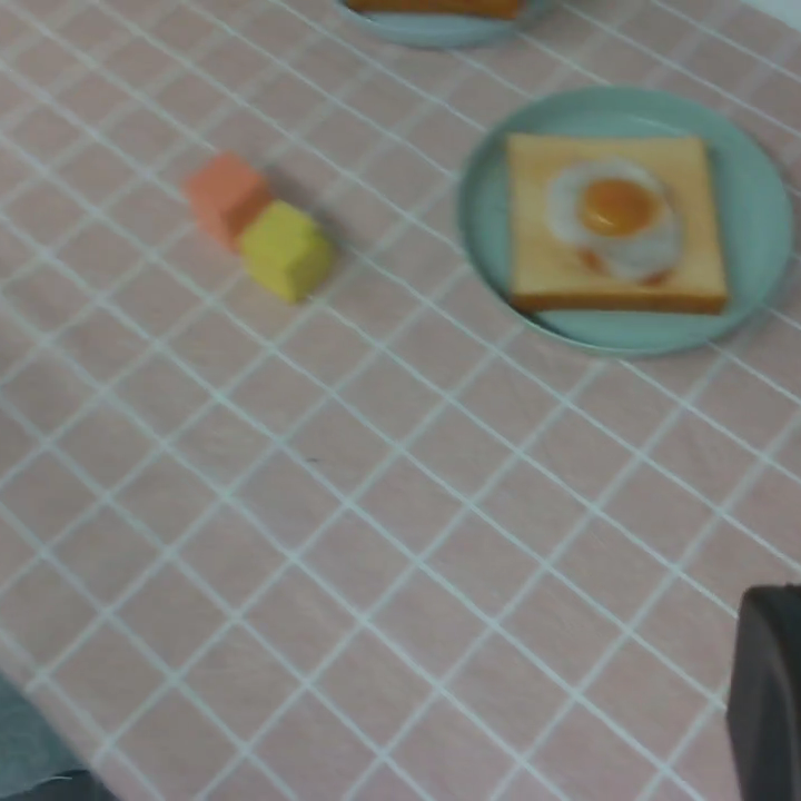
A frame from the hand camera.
> Does the orange block at x=228, y=190 measure less than 18 mm from side to side? Return a boolean.
false
